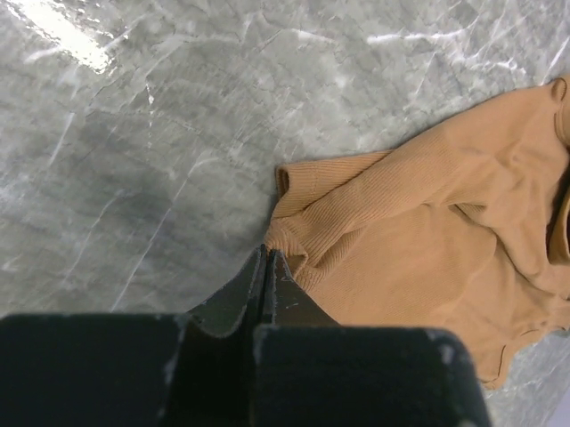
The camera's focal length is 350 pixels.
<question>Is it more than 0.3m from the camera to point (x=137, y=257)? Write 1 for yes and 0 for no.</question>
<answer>0</answer>
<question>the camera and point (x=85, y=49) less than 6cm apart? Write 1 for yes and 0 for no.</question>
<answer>0</answer>
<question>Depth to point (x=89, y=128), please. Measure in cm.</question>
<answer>About 12.6cm.</answer>
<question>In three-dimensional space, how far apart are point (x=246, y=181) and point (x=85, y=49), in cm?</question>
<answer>Best guess: 8.1cm.</answer>
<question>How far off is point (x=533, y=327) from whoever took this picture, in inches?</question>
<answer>Maybe 14.8in.</answer>
